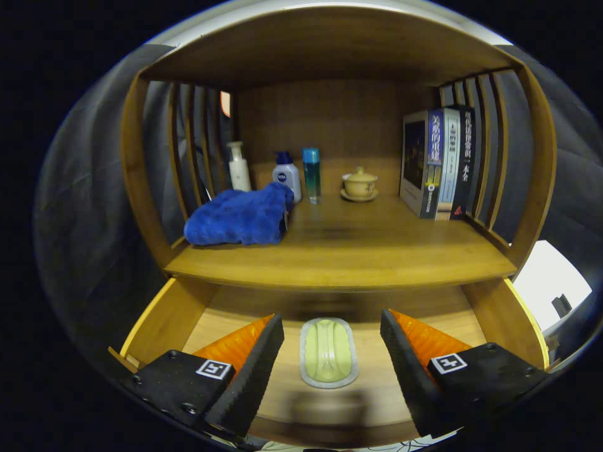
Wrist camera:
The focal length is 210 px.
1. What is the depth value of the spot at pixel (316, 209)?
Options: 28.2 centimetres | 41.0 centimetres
41.0 centimetres
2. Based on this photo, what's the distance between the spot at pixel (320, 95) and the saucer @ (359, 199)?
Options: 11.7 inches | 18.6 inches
11.7 inches
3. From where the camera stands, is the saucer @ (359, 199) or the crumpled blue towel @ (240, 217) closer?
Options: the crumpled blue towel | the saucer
the crumpled blue towel
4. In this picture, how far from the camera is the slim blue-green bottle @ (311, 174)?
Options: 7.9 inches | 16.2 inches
16.2 inches
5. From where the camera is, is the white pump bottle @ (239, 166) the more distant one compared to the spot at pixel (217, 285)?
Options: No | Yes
Yes
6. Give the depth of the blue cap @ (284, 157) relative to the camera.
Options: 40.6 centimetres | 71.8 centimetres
40.6 centimetres
